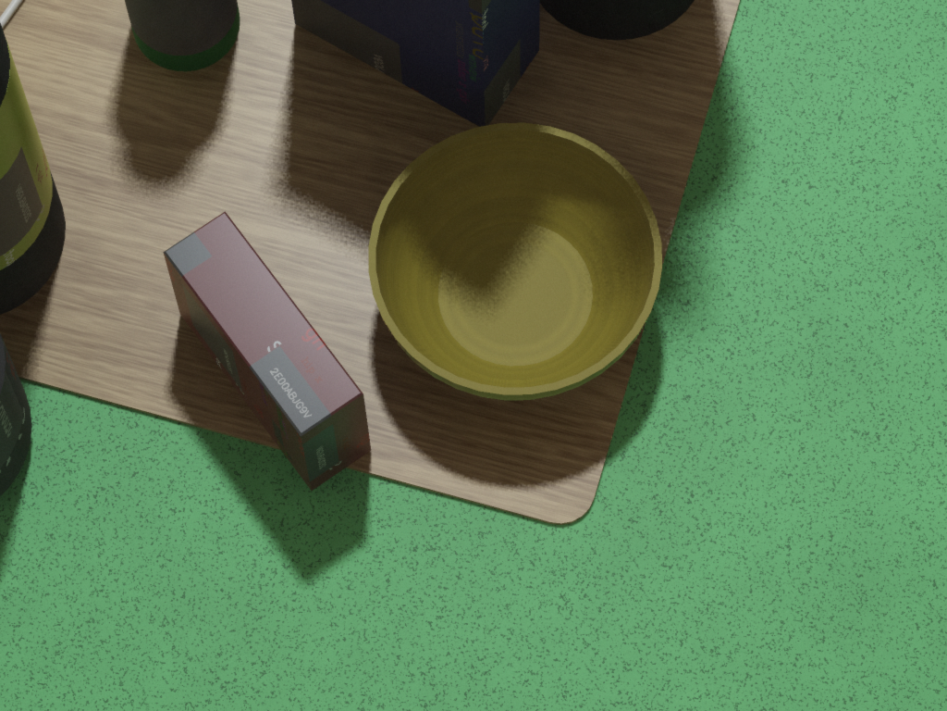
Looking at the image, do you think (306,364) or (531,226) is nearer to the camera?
(306,364)

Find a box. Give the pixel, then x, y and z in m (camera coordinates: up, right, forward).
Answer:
(268, 351), at (0.002, -0.077, 1.212)

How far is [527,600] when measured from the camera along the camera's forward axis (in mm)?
1247

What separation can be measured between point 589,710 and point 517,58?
0.266 m

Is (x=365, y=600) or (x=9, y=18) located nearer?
(x=365, y=600)

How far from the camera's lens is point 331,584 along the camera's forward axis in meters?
1.250

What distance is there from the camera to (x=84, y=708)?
1234 mm

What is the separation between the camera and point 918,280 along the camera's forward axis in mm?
1292

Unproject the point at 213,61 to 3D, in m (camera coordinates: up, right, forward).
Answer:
(0.121, -0.107, 1.326)

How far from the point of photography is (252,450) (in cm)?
127.0

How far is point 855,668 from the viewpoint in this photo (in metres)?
1.235

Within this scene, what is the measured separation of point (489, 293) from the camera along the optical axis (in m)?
1.286

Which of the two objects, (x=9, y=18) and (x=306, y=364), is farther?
(x=9, y=18)

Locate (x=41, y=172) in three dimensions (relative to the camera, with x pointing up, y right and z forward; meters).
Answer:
(0.070, -0.166, 1.237)

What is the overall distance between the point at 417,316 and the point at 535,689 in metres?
0.155

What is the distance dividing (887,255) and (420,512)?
216 mm

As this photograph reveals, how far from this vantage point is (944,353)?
50.41 inches

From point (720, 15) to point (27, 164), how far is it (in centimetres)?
30.3
